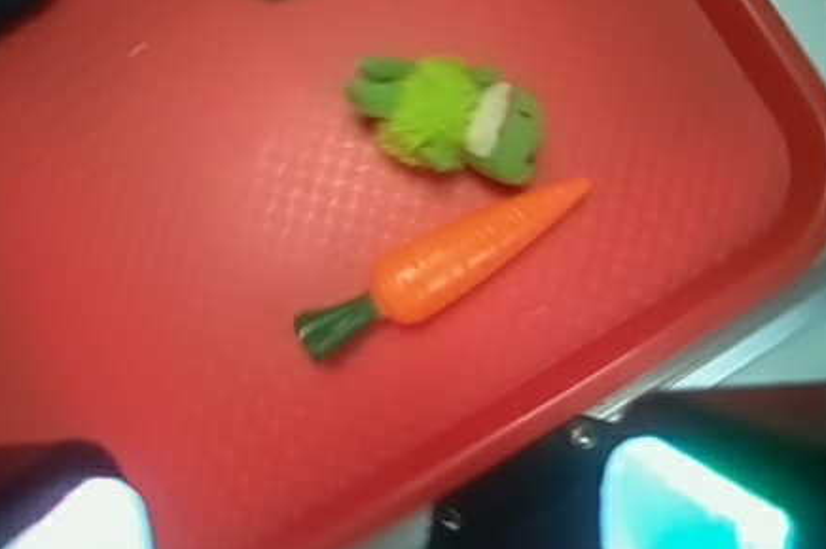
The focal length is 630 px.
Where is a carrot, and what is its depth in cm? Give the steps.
Pixel: (470, 256)
Opposite edges: (304, 349), (586, 180)
Size in pixels = √((586 − 304)² + (349 − 180)²) = 329 px
Physical size ≈ 12.7 cm
Distance from the camera = focal length × physical size / size in pixels = 630 × 12.7 / 329 = 24.3 cm
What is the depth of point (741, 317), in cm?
23.8
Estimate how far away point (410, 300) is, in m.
0.229
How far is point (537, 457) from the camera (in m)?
0.235
